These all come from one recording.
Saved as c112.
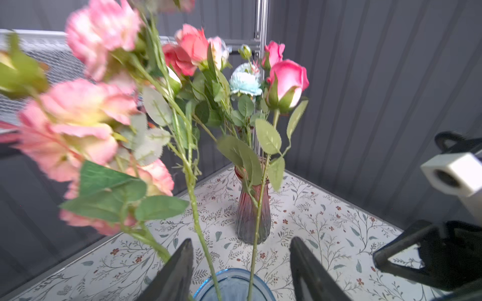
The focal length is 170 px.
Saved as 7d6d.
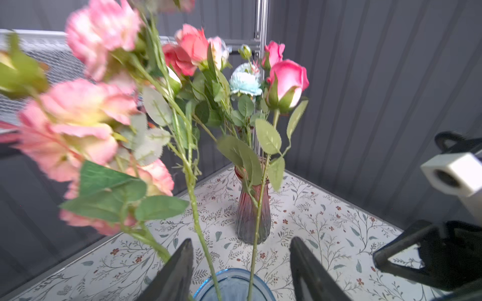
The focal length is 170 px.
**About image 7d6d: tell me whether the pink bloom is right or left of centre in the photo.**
left

